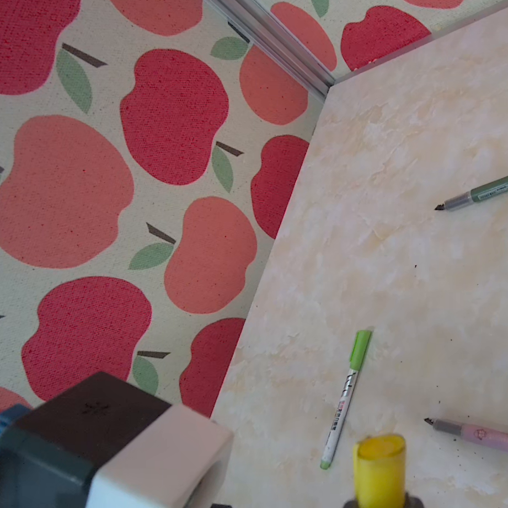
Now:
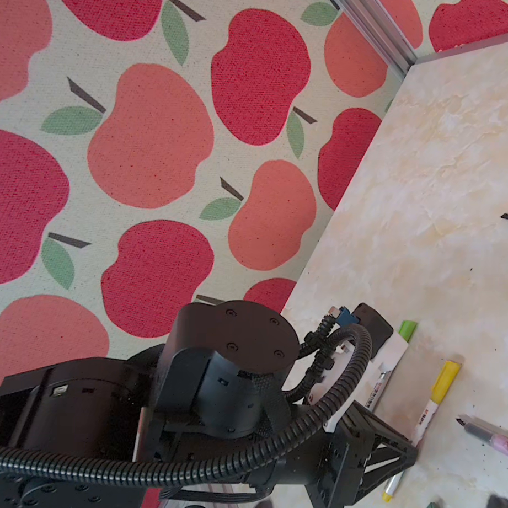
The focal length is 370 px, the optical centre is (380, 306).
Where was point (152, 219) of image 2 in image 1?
[74, 278]
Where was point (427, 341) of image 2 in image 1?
[384, 347]
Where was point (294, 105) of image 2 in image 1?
[217, 140]
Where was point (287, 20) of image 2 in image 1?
[197, 57]
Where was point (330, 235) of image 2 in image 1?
[273, 263]
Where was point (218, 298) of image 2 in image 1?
[161, 351]
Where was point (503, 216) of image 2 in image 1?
[437, 208]
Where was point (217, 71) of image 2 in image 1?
[127, 116]
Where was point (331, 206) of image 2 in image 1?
[271, 235]
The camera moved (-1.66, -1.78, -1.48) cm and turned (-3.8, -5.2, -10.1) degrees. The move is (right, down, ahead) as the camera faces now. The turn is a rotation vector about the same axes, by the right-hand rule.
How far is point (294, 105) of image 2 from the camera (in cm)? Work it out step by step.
In image 1: (217, 140)
Lens distortion: small, but non-square pixels can throw off triangulation
Depth ≈ 62.5 cm
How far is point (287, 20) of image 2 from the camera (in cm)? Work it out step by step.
In image 1: (197, 57)
Lens distortion: small, but non-square pixels can throw off triangulation
Depth ≈ 58.4 cm
